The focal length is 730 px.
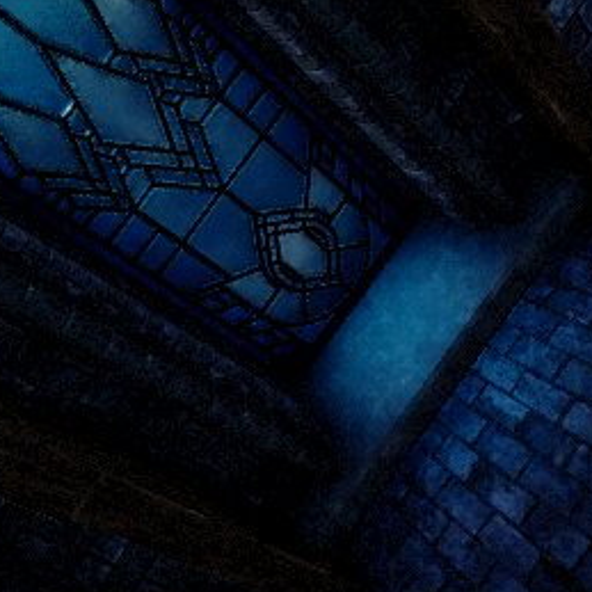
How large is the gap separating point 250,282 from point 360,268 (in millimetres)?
711

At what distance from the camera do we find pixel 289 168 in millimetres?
3996

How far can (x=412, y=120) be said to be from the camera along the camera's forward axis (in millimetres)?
3533

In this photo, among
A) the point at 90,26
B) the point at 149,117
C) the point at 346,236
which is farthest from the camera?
the point at 346,236

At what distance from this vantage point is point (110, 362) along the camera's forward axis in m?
3.21

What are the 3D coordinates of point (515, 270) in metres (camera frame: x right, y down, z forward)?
(1.19, -0.14, 3.90)

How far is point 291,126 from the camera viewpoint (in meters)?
3.93

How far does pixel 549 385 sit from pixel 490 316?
55 centimetres

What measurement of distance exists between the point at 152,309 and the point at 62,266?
693 millimetres

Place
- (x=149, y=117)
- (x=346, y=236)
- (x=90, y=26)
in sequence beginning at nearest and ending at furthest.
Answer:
1. (x=90, y=26)
2. (x=149, y=117)
3. (x=346, y=236)

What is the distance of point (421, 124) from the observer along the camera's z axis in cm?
352

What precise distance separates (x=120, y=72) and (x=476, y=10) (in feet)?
5.50

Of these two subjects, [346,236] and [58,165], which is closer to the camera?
[58,165]

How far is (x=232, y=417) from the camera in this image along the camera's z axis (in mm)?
3529

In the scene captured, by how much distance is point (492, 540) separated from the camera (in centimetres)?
380

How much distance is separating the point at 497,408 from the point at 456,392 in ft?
1.12

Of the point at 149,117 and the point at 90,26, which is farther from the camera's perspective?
the point at 149,117

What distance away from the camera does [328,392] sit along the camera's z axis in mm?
4288

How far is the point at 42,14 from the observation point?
326 centimetres

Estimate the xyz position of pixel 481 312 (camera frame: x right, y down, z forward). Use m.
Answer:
(1.00, 0.08, 3.89)

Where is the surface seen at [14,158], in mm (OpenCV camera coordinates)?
(-1273, -630, 3397)

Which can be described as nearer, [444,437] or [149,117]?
[149,117]

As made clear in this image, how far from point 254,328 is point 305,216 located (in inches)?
27.7
